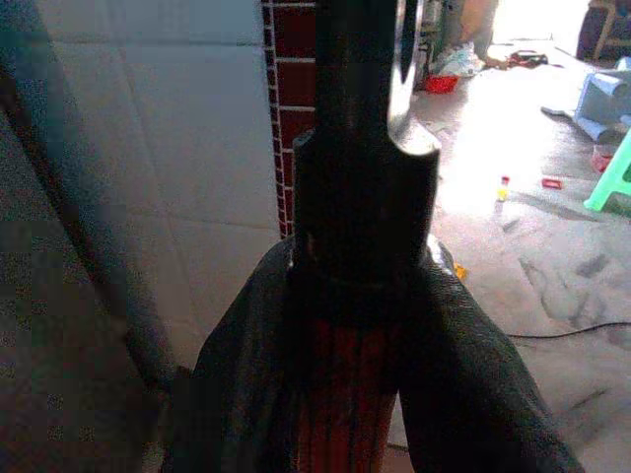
Operator: depth from camera for the point at (575,376)
I need it in cm. Return JSON.
Robot: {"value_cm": 90.2}
Operator: Where along the depth axis is the point at (304,311), counting from the camera? I need it in cm. Return JSON.
Robot: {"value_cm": 7.0}
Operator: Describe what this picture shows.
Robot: A dark tool-like object with a reddish lower part fills the middle of the view, with a white tiled wall on the left and a bright, cluttered floor on the right.
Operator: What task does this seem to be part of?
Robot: Possibly tidying or picking up scattered items
Operator: In terms of depth, which comes first from the camera: the point at (364,361) or the point at (259,114)? Return JSON.
Robot: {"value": "point at (364,361)"}
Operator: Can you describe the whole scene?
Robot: The camera looks across a room with a pale, shiny floor lit by strong light from the far end. Small red and yellow items, a dark cable and part of a green plastic object are on the right, while white wall tiles edged with dark red ones are on the left. A large dark object blocks much of the middle of the view.
Operator: is the spot seen at (344,394) closer than 10 cm to the camera
Return JSON.
Robot: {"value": true}
